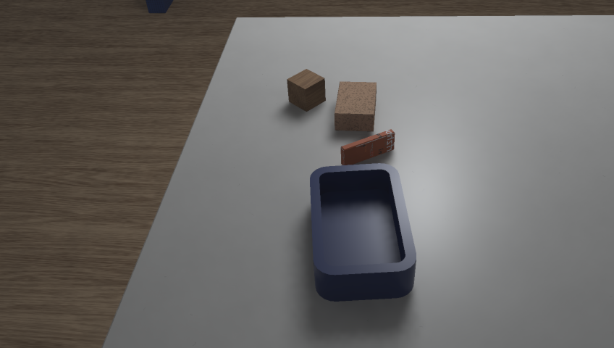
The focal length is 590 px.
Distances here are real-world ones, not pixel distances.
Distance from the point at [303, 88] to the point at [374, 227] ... 21.0 cm
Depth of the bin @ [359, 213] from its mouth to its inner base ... 2.5 cm
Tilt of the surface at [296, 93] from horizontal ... 90°
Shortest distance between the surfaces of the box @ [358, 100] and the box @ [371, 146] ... 3.1 cm
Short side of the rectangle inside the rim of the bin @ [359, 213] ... 6.5 cm
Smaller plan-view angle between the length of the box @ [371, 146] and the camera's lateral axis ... 26°
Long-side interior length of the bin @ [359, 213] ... 11.4 cm
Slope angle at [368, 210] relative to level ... 0°
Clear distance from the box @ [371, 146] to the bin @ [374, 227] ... 3.5 cm
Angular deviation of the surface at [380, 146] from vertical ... 0°
